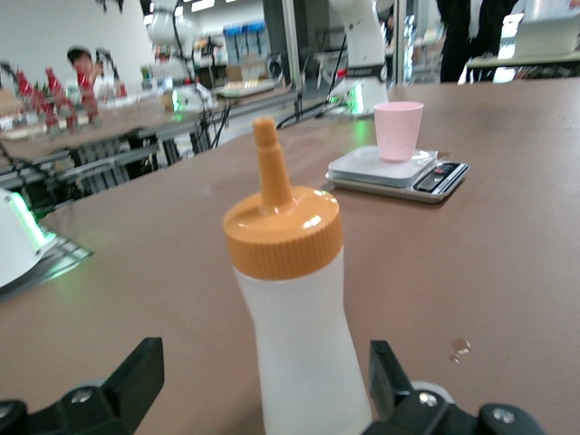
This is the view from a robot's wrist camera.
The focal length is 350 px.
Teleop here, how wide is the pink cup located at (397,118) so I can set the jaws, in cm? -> ~6.4 cm.
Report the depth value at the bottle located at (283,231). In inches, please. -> ~5.4 in.
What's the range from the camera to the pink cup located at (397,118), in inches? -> ~20.8 in.
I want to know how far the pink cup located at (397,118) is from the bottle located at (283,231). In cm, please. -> ~45.1 cm.
